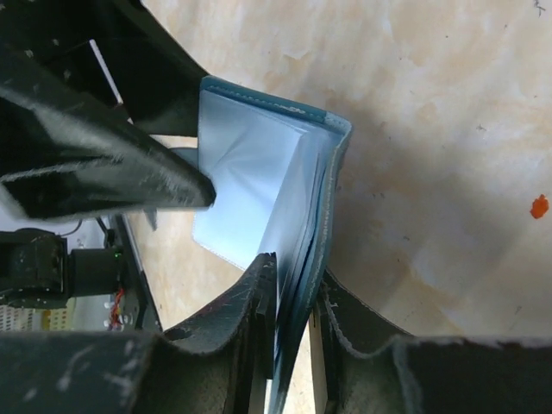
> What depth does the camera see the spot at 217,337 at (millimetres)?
70 mm
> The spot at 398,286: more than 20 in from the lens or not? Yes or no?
No
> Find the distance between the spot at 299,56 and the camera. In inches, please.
8.6 in
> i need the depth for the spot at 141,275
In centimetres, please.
47.6 cm
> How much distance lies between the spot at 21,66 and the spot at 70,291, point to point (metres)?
0.407 m
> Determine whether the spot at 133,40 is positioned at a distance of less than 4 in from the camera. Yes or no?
No
